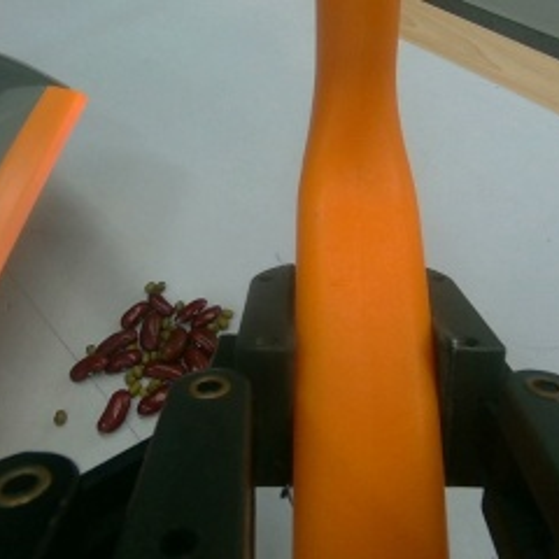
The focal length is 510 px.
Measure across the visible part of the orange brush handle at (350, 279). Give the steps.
Real size ≈ 2.3 cm
Edges: (296, 279), (425, 279)
Size in pixels = 425 − 296 = 129 px
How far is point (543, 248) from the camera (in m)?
0.248
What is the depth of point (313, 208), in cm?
9.9
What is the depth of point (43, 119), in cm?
20.1
